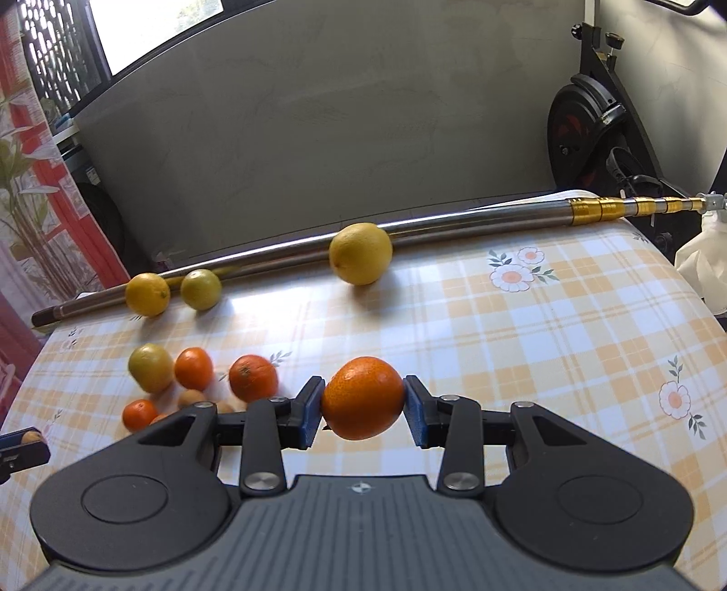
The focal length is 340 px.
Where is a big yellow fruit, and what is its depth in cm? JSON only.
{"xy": [359, 253], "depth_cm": 28.8}
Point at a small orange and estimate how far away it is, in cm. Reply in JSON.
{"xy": [193, 366], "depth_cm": 25.4}
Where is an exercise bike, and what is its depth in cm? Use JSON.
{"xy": [599, 146], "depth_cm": 71.3}
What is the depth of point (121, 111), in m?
1.043
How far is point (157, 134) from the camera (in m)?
1.146
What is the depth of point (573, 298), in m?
0.244
